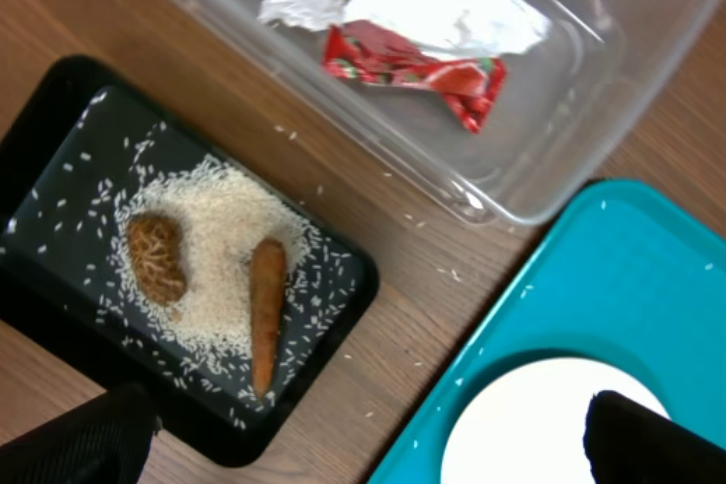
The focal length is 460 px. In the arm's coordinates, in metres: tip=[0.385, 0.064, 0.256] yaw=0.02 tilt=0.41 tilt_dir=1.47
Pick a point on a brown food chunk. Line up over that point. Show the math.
Brown food chunk: pixel (153, 231)
Going straight down, the gripper lands at: (351, 275)
Error right in the image ≈ -0.141 m
Error up in the image ≈ 0.032 m
Image right, in the arm's axes = (cos(yaw), sin(yaw)) = (cos(0.02), sin(0.02)) = (1.000, 0.020)
Image up, in the arm's axes = (-sin(yaw), cos(yaw)) = (-0.020, 1.000)
Move = error right · image right + error up · image up = -0.141 · (1.000, 0.020) + 0.032 · (-0.020, 1.000) = (-0.142, 0.029) m
New position = tip + move = (0.385, 0.064) + (-0.142, 0.029) = (0.243, 0.093) m
Distance to move = √((-0.142)² + 0.029²) = 0.145 m
Lined up to begin with (within 0.02 m)? 0.145 ≥ 0.02, so no
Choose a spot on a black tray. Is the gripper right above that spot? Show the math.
Black tray: pixel (87, 115)
Going straight down, the gripper lands at: (351, 275)
Error right in the image ≈ -0.199 m
Error up in the image ≈ 0.118 m
Image right, in the arm's axes = (cos(yaw), sin(yaw)) = (cos(0.02), sin(0.02)) = (1.000, 0.020)
Image up, in the arm's axes = (-sin(yaw), cos(yaw)) = (-0.020, 1.000)
Move = error right · image right + error up · image up = -0.199 · (1.000, 0.020) + 0.118 · (-0.020, 1.000) = (-0.201, 0.114) m
New position = tip + move = (0.385, 0.064) + (-0.201, 0.114) = (0.184, 0.178) m
Distance to move = √((-0.201)² + 0.114²) = 0.231 m
Lined up (within 0.02 m)? 0.231 ≥ 0.02, so no
